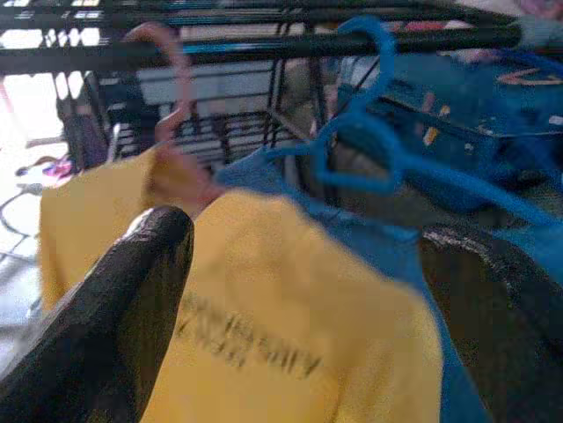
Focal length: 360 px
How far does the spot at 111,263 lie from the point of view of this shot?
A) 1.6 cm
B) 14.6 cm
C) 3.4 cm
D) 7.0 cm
D
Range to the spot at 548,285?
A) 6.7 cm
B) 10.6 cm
A
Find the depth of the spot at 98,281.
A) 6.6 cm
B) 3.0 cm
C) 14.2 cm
A
